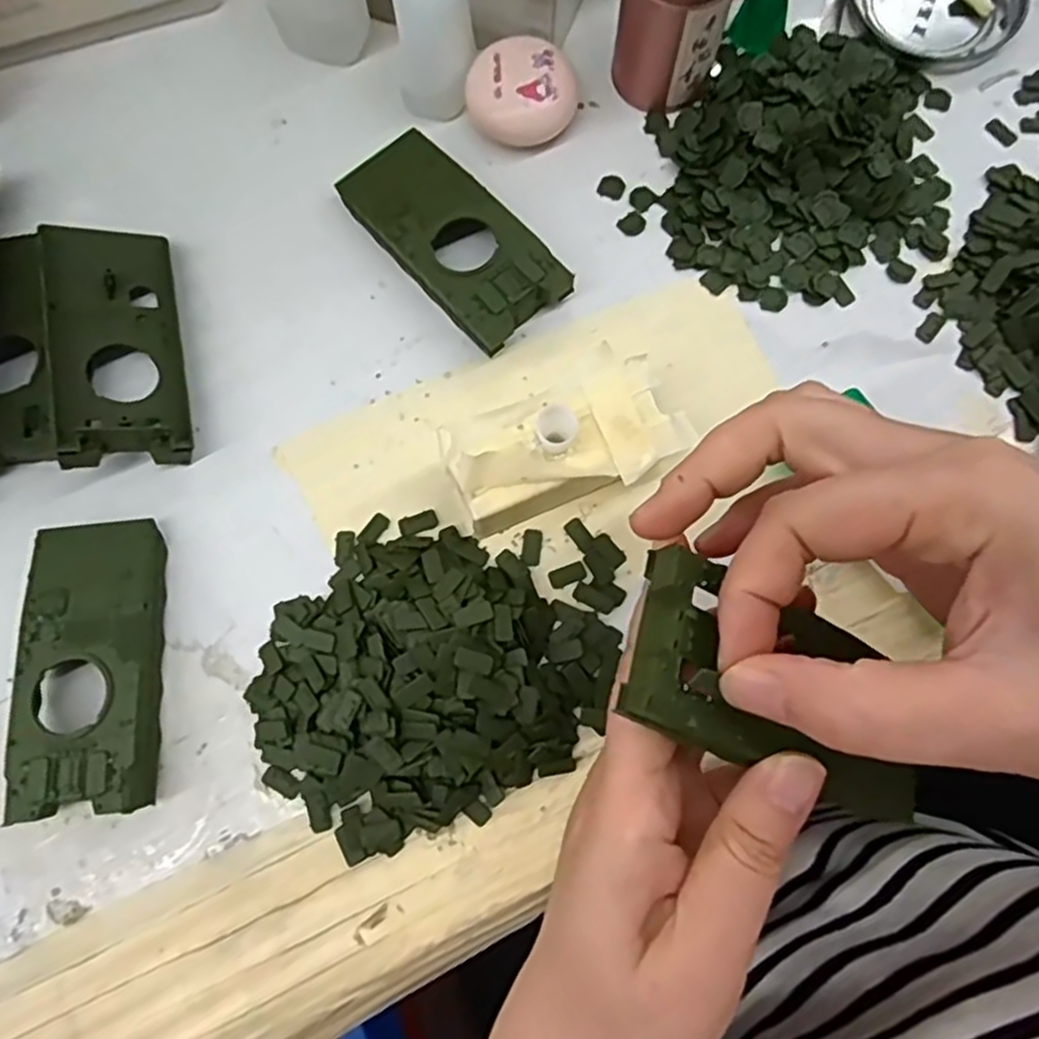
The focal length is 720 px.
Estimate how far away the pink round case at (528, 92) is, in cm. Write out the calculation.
Edges: (465, 93), (578, 93)
Actual size ≈ 5.0 cm
Size in pixels = 578 - 465 = 113 px
Depth = focal length · actual size / size in pixels = 720 · 5.0 / 113 = 31.9 cm
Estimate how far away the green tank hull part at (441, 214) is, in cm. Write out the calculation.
Edges: (371, 156), (533, 316)
Actual size ≈ 9.6 cm
Size in pixels = √((533 - 371)² + (316 - 156)²) = 228 px
Depth = focal length · actual size / size in pixels = 720 · 9.6 / 228 = 30.3 cm
